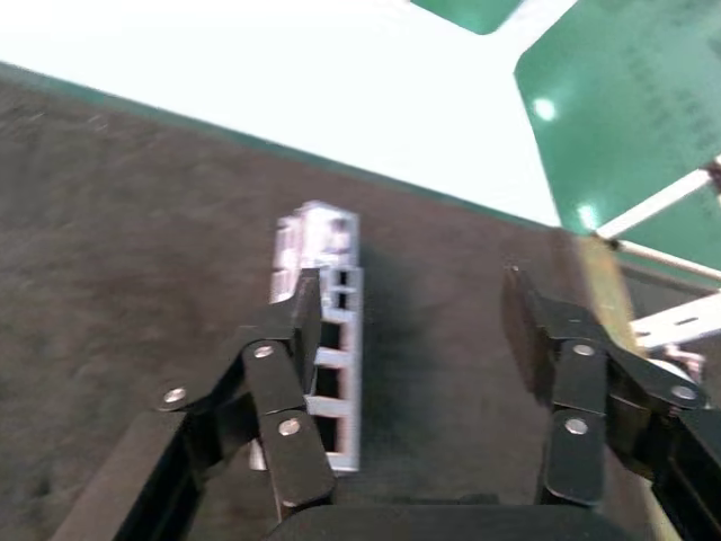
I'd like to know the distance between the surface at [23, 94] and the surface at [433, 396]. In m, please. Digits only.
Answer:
0.226
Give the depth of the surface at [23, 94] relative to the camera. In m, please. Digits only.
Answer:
0.209
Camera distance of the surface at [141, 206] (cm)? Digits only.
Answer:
21.2
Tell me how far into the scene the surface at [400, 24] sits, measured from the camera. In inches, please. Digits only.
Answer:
20.9
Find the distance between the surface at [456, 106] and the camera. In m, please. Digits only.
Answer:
0.534
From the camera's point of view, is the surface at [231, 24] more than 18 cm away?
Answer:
Yes.
